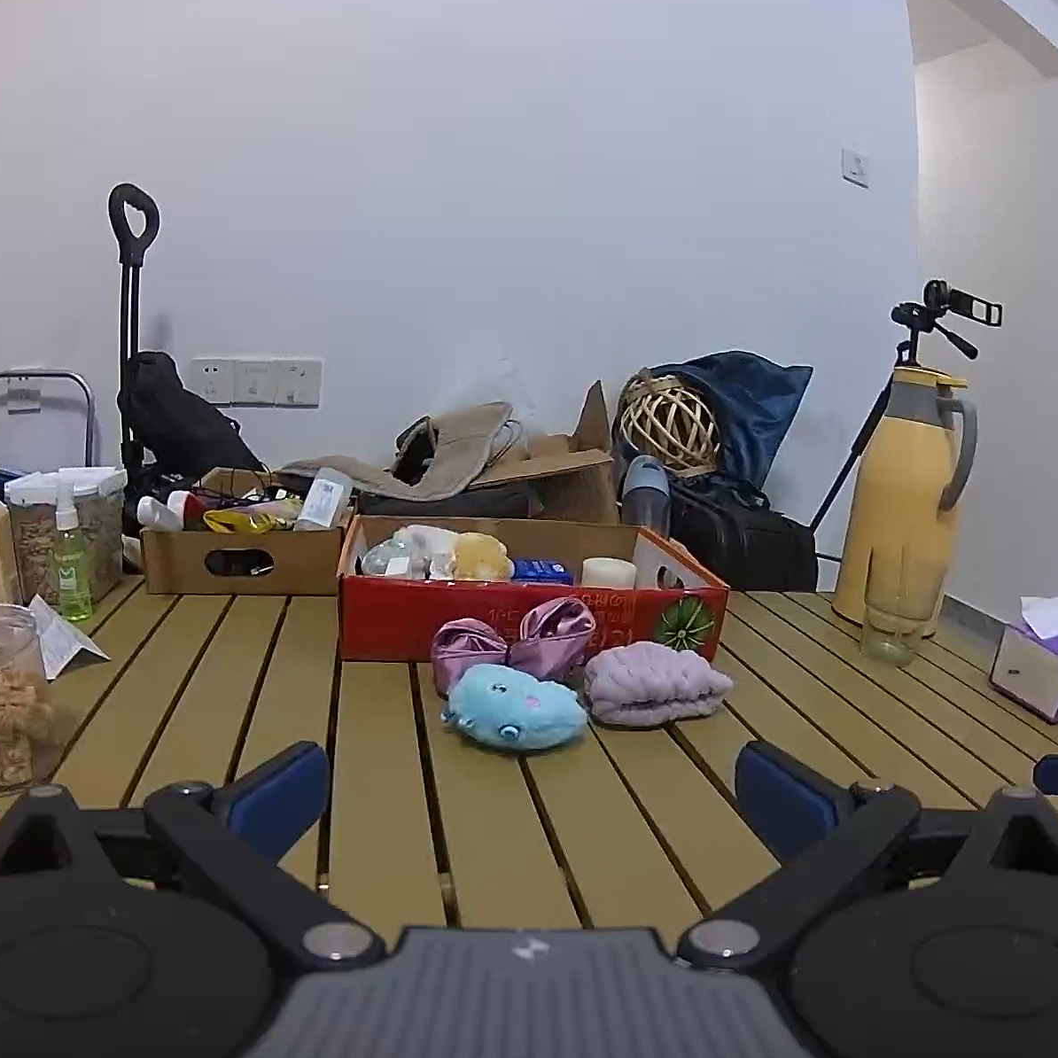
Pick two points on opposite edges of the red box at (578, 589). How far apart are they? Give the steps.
Actual span ≈ 32.2 cm
Edges: (339, 589), (727, 589)
Span in the image = 727 - 339 = 388 px
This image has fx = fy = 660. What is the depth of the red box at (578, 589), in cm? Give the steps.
Distance = focal length × actual span / span in the image = 660 × 32.2 / 388 = 54.8 cm
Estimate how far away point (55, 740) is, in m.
0.332
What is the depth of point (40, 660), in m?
0.324
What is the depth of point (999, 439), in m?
1.557
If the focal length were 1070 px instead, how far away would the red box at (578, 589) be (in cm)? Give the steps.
Distance = focal length × actual span / span in the image = 1070 × 32.2 / 388 = 88.8 cm
